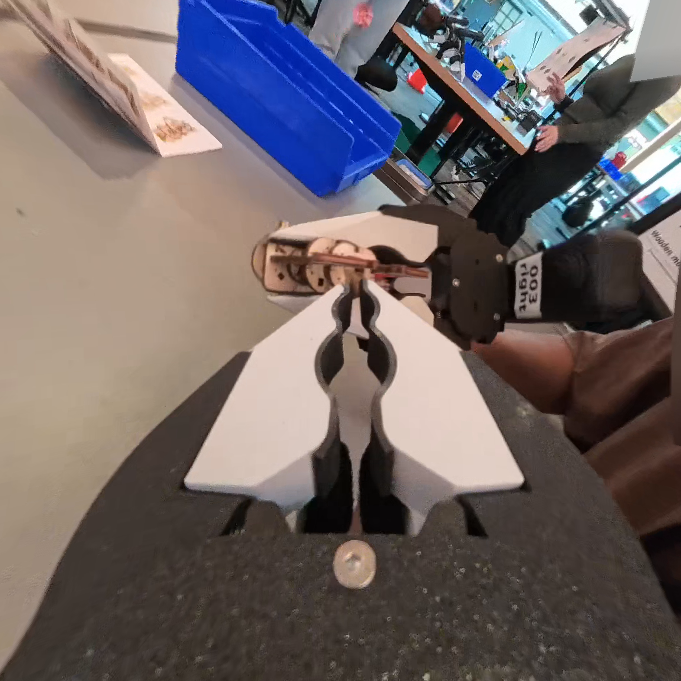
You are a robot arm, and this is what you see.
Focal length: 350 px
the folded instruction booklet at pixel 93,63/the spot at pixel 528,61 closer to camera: The folded instruction booklet at pixel 93,63
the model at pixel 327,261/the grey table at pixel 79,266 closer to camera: The model
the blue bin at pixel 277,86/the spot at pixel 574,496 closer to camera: The spot at pixel 574,496
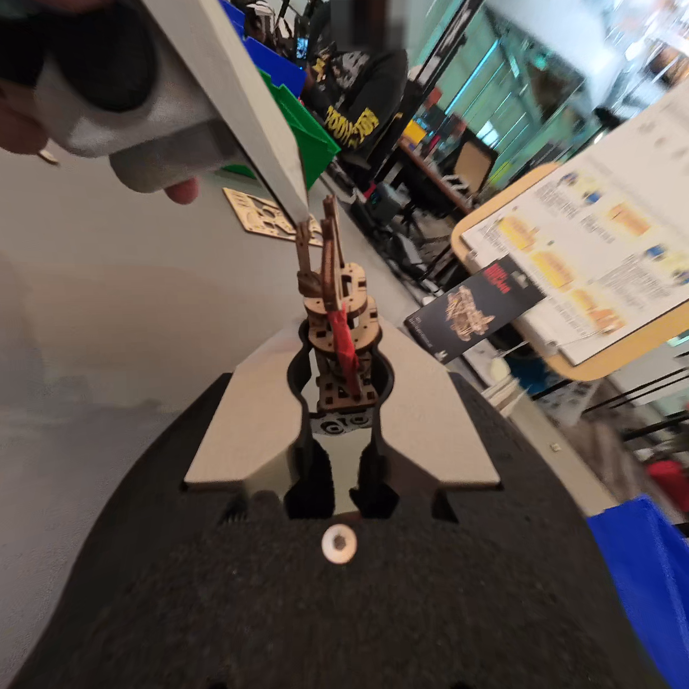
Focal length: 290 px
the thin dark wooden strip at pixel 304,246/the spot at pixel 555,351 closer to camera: The thin dark wooden strip at pixel 304,246
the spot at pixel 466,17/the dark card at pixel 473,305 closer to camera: The dark card at pixel 473,305
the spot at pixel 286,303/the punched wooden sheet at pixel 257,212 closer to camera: The spot at pixel 286,303
